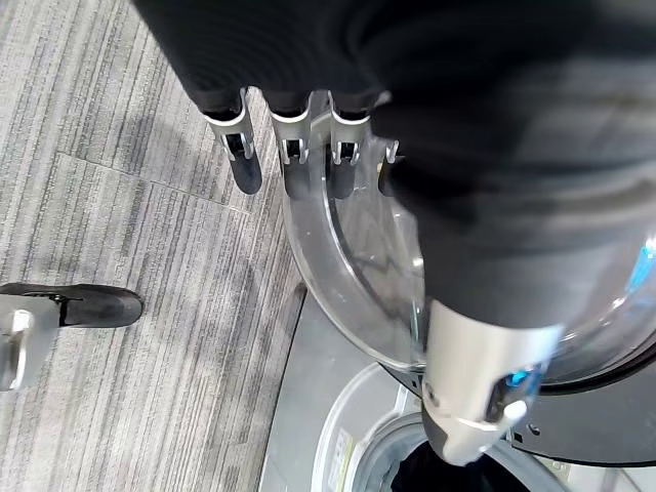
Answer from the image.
Question: Can you tell how far the spot at pixel (70, 92) is from the camera, in m? Number only.
Answer: 0.435

Question: the camera and the spot at pixel (574, 313) more than 0.15 metres apart? Yes or no?
Answer: No

Question: What margin of depth does the spot at pixel (364, 465) have over the spot at pixel (425, 206), in m? Number only.
Answer: 0.414

Question: Is it the case that the spot at pixel (58, 169) is closer to the camera than the spot at pixel (450, 299)? Yes or no?
Answer: No

Question: What is the depth value of the spot at pixel (44, 65), in m? Number only.
Answer: 0.416

